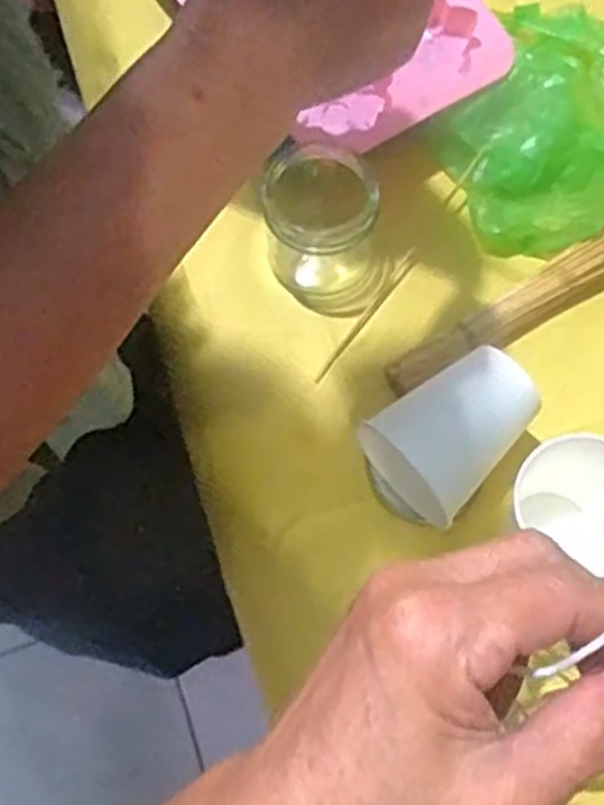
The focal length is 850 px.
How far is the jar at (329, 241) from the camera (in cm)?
53.1
